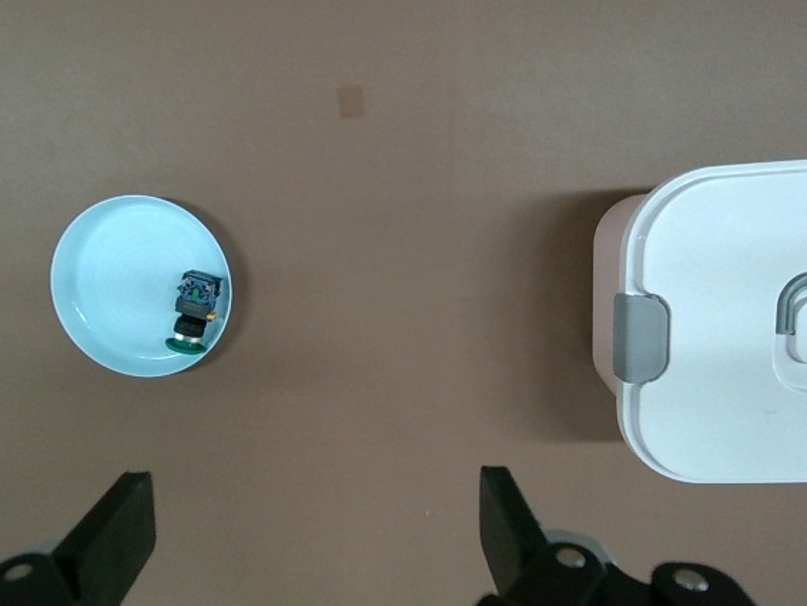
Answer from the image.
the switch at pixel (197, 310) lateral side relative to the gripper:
left
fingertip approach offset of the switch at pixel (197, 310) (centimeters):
37.3
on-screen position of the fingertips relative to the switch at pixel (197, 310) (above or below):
below
